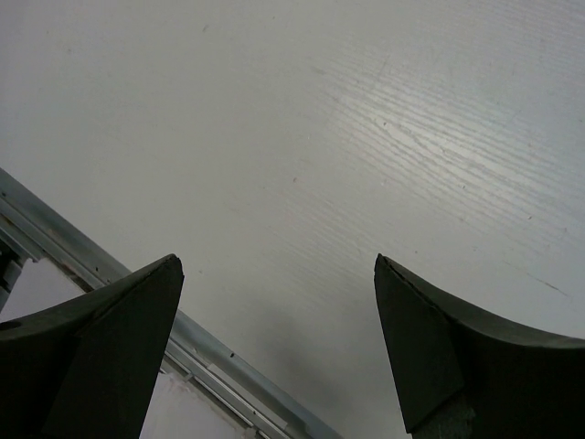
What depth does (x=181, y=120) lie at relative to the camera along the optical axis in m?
0.285

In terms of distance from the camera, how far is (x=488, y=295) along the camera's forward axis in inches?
8.48

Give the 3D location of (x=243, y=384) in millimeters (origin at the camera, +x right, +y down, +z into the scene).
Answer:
(-37, 121, 270)

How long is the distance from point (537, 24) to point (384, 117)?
0.101 metres

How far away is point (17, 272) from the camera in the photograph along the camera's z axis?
338 mm

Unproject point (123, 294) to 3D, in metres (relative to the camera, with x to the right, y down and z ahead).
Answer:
(-0.047, 0.020, 0.099)

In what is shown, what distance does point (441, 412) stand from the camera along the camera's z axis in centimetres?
8.3

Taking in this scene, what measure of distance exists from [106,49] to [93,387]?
0.319 metres

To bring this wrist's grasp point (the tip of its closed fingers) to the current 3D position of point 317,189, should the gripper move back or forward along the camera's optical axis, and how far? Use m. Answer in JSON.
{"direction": "forward", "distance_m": 0.100}

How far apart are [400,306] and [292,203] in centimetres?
15.1

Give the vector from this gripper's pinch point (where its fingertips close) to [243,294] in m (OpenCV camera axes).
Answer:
(-0.030, 0.035, 0.116)

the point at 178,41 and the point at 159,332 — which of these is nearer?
the point at 159,332

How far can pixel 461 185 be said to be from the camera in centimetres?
22.2

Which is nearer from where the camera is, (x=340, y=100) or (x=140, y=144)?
(x=340, y=100)

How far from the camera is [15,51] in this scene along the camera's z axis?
346 mm

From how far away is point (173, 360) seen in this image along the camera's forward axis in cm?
28.5

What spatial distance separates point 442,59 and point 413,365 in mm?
201

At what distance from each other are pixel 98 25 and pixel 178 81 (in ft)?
0.347

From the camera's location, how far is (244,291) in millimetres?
265

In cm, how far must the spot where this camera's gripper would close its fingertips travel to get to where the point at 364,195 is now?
11.2

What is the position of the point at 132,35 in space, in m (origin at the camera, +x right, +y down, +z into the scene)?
(-0.136, -0.162, 0.302)

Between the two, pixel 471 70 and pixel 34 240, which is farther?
pixel 34 240

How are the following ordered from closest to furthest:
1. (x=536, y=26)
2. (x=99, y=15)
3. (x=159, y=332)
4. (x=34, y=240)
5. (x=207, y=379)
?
(x=159, y=332) < (x=536, y=26) < (x=207, y=379) < (x=99, y=15) < (x=34, y=240)

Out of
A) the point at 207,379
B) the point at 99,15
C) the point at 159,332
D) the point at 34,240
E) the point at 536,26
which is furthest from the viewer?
the point at 34,240

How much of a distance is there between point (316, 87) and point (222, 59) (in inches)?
3.17

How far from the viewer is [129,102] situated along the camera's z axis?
0.302 metres

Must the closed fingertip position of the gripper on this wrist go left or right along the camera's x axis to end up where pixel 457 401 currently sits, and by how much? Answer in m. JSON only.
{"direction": "right", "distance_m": 0.041}
